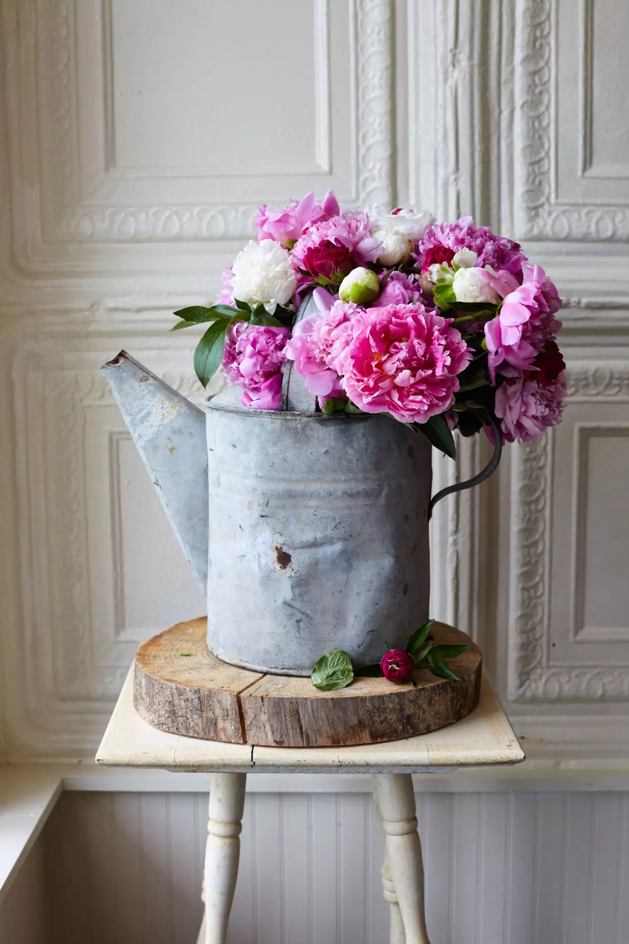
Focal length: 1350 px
Compare the galvanized watering can spout near (167,451) with the metal watering can near (290,517) and say which is bigger.

The metal watering can

Width of the pink peony near (404,362) please. Round it.

0.1 m

depth of the metal watering can near (290,517)
Round it.

1.3 m

So how far away from us is the watering can rim near (278,412) in this picture? Round it.

1.3 m

